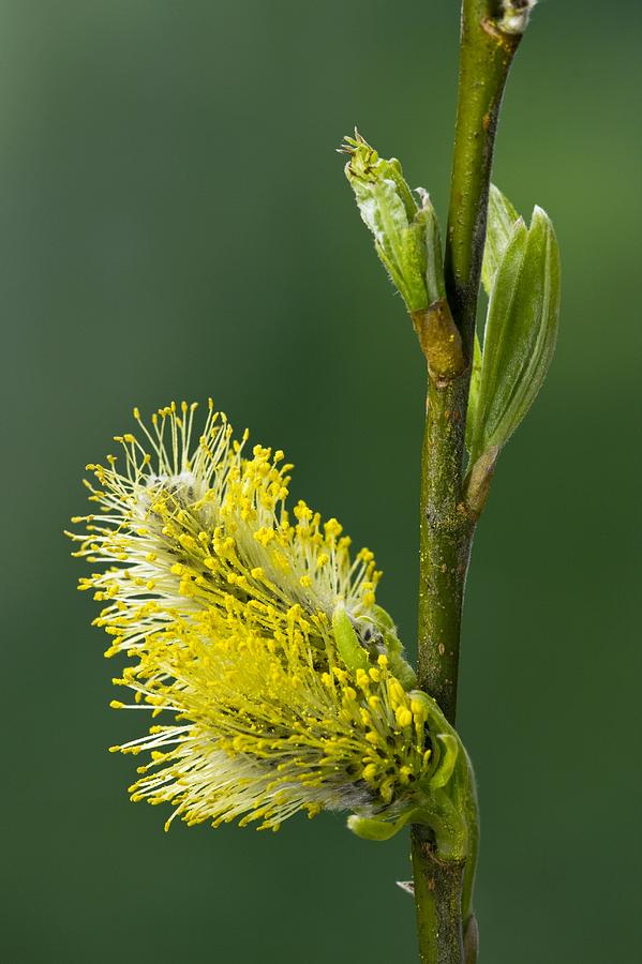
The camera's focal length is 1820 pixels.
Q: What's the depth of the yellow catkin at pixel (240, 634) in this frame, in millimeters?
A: 140 mm
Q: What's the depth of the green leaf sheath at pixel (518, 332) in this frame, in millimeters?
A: 133 mm
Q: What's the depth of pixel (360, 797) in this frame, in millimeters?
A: 137 mm
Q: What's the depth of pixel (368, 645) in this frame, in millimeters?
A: 138 mm
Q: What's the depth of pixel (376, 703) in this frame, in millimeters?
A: 134 mm
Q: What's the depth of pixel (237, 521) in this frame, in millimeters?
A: 144 mm
